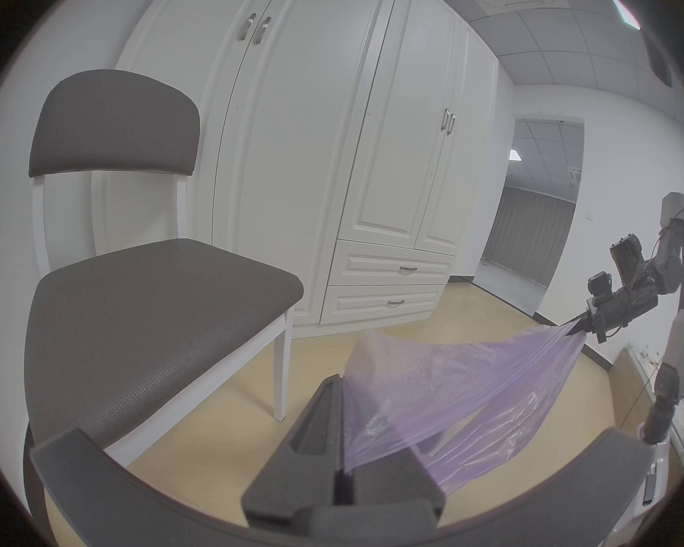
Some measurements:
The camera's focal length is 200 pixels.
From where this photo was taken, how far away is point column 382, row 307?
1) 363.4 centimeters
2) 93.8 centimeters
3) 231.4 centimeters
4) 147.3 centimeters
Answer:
2
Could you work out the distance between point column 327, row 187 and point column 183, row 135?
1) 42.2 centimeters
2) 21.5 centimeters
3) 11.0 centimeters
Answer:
1
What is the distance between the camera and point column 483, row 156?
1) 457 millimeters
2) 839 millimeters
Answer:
2
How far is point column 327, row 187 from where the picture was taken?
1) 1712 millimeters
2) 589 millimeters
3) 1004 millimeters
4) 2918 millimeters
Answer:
2
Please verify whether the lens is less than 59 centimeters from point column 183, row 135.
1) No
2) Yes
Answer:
2
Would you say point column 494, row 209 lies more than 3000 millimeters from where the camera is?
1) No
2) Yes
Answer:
1
